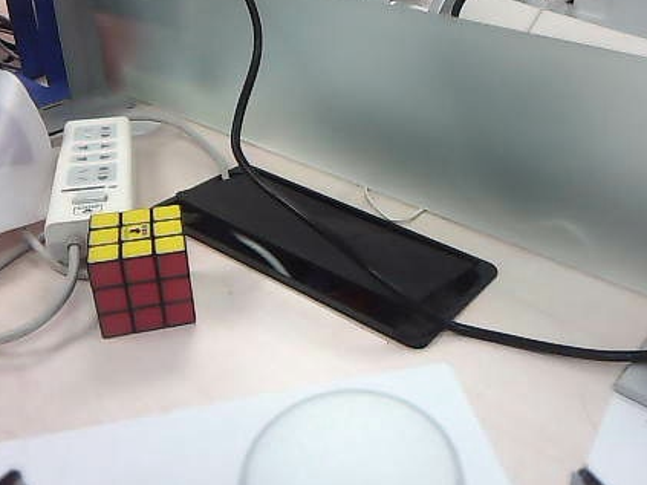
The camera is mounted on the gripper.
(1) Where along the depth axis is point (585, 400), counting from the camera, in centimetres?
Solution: around 39.9 centimetres
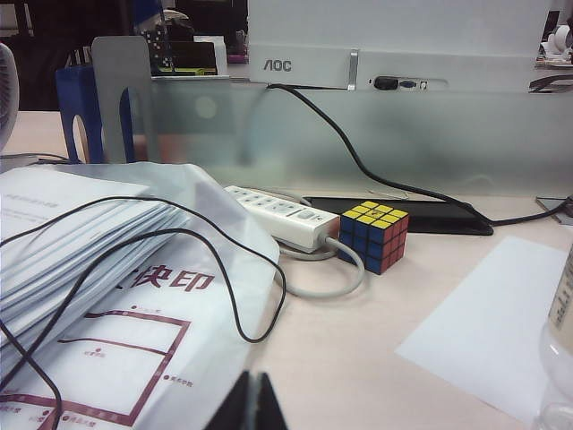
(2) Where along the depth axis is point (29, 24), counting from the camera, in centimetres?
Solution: around 183.0 centimetres
